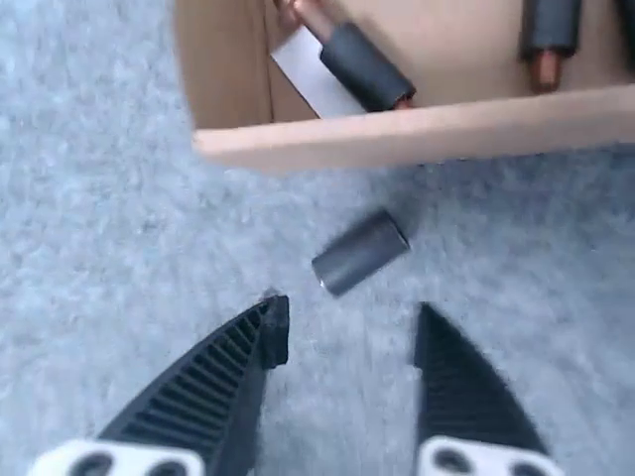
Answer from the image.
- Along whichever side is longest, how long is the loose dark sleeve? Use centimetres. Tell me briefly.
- 3.5 centimetres end to end.
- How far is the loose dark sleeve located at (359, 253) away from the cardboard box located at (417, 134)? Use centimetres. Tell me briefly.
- They're about 6.1 centimetres apart.
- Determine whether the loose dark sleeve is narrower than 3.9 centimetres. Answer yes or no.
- yes
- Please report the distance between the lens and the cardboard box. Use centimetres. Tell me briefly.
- Somewhere near 10.9 centimetres.
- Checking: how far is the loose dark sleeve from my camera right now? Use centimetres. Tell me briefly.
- Maybe 16.1 centimetres.
